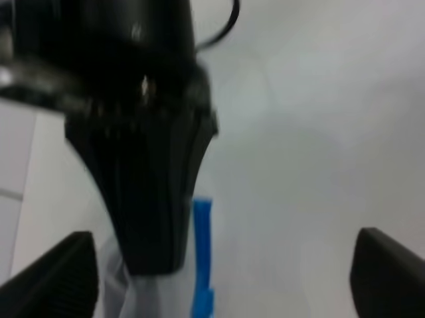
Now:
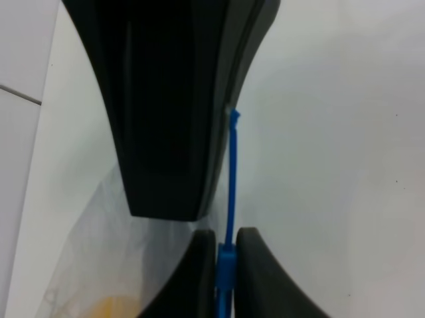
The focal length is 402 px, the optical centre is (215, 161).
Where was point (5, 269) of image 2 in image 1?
out of view
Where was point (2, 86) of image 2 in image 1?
out of view
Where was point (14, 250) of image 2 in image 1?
out of view
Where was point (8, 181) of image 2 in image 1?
out of view
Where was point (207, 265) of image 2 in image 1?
on the gripper
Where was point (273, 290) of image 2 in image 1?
on the gripper
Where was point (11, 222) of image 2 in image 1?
out of view
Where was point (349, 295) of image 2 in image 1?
out of view
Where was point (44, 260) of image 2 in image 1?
out of view
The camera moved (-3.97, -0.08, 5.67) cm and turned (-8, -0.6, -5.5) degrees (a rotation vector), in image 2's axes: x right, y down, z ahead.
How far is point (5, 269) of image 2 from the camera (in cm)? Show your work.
Same point in image 1: out of view, so can't triangulate
Depth by eye ≈ 38.4 cm
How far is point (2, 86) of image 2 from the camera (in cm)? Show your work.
Same point in image 1: out of view, so can't triangulate
Depth by eye ≈ 40.6 cm
